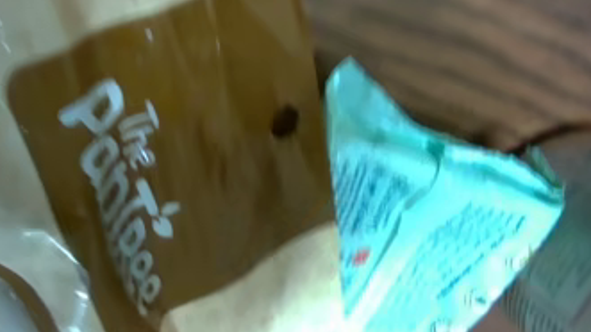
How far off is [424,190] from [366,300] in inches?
1.61

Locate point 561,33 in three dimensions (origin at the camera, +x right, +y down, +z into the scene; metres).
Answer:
(0.074, -0.037, 0.176)

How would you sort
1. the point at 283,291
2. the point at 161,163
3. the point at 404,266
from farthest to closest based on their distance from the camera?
the point at 404,266
the point at 283,291
the point at 161,163

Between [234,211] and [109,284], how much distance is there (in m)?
0.032

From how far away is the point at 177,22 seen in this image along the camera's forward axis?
4.11 inches

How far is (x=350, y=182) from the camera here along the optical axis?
0.482 ft

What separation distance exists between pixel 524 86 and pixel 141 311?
128 mm

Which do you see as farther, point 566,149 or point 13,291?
point 566,149

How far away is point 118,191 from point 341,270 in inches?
2.79

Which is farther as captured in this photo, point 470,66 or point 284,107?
point 470,66

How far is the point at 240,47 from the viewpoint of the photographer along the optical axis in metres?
0.115

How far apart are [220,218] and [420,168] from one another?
0.052 m

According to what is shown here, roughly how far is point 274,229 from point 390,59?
59 mm

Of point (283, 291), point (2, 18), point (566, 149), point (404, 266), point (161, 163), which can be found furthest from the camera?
point (566, 149)

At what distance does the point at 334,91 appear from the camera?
5.50 inches

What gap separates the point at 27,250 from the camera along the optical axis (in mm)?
114

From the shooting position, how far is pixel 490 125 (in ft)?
0.612

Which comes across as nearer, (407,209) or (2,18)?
(2,18)

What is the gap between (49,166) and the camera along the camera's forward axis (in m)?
0.106

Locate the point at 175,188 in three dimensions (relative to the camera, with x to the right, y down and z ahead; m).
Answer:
(-0.025, 0.005, 0.117)

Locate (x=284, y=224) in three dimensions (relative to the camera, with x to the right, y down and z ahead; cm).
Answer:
(-0.3, 1.3, 13.5)

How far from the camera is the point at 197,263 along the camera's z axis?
4.90 inches

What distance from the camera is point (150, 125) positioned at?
11.0 cm
